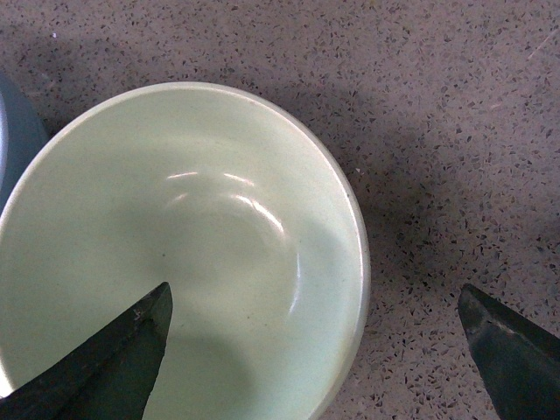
> How far must I push the gripper forward so the fingertips line up with the green bowl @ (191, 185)?
3.1 inches
> Is the gripper's aim off the green bowl by no more than 0.9 inches?
no
